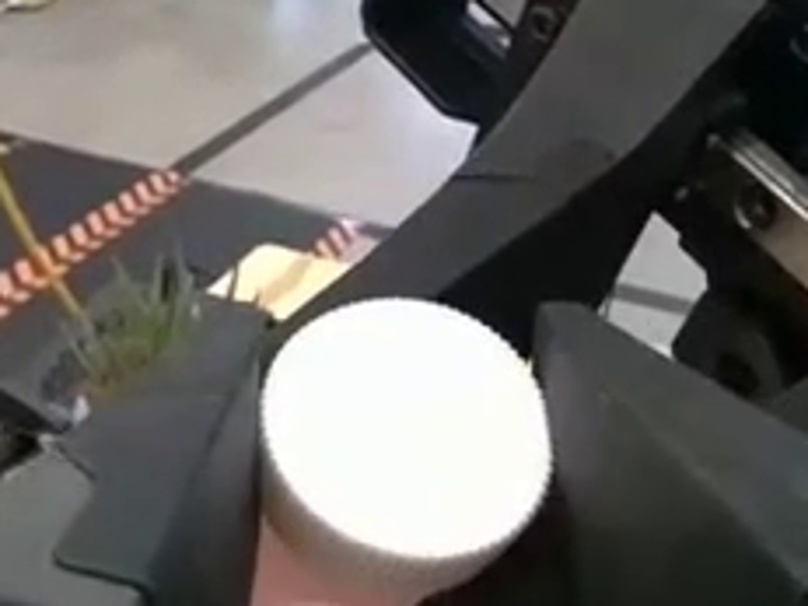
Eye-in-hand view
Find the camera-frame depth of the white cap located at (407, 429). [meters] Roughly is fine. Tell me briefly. The depth is 0.09 m.
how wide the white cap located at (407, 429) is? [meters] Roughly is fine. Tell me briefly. 0.02 m wide.
